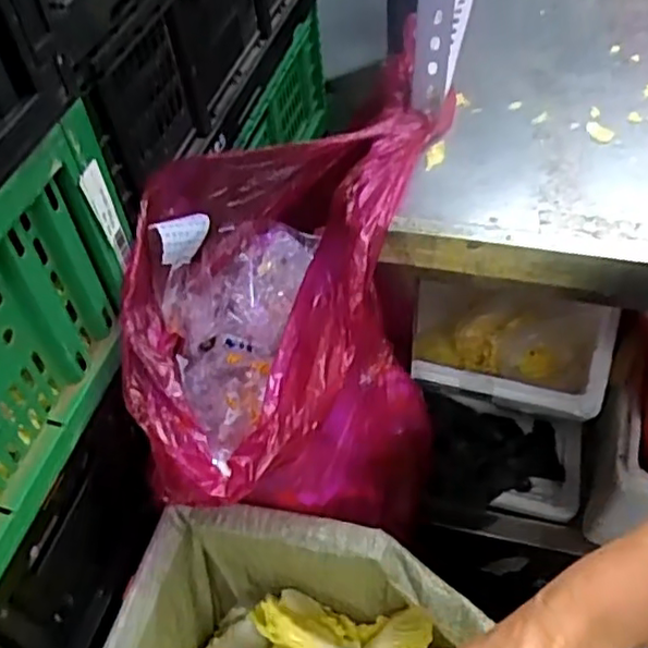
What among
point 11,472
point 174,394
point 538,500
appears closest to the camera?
point 11,472

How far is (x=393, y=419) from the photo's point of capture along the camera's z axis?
691 mm

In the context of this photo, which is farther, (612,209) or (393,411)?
(393,411)

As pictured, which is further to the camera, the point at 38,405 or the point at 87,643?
the point at 87,643

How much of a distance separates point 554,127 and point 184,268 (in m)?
0.382

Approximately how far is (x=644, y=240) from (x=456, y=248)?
155mm

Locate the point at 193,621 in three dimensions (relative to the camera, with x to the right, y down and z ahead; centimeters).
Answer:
(-14.3, 32.6, 76.7)

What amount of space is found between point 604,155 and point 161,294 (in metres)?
0.437

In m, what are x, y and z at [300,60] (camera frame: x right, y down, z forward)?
(-0.034, -0.377, 0.998)

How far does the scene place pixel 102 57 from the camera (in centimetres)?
54.4

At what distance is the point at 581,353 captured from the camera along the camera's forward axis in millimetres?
923

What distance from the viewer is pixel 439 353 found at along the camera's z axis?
100.0cm

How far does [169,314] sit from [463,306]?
484 millimetres

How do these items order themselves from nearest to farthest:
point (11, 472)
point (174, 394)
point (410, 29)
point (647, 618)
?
1. point (647, 618)
2. point (11, 472)
3. point (174, 394)
4. point (410, 29)

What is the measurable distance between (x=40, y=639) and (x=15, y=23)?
0.481 meters

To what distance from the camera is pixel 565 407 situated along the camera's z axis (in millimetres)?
877

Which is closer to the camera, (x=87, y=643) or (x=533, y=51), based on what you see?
(x=87, y=643)

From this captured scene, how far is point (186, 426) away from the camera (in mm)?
596

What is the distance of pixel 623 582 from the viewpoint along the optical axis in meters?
0.314

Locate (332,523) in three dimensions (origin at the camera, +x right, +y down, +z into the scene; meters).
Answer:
(0.008, 0.192, 0.675)

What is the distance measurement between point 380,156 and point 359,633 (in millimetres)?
507

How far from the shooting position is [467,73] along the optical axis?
727mm

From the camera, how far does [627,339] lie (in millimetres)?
855
